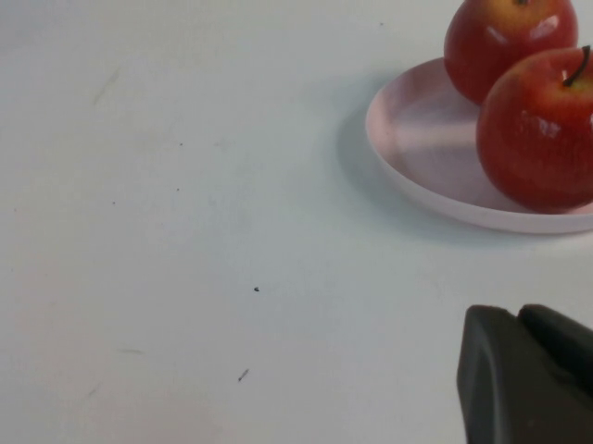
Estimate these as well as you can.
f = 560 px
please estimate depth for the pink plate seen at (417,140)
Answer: 36.7 centimeters
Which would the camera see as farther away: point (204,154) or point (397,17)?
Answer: point (397,17)
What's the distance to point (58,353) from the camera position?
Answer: 26.6 centimeters
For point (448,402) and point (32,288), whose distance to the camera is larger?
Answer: point (32,288)
